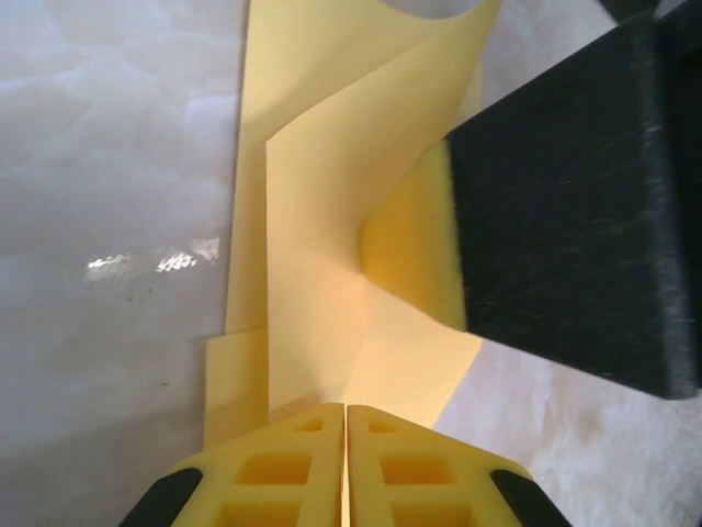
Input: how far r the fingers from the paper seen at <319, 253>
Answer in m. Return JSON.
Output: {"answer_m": 0.043}
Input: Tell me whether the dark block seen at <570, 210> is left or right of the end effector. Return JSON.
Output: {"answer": "right"}
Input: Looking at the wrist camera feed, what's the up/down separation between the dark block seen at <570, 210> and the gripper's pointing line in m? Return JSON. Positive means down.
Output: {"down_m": -0.052}
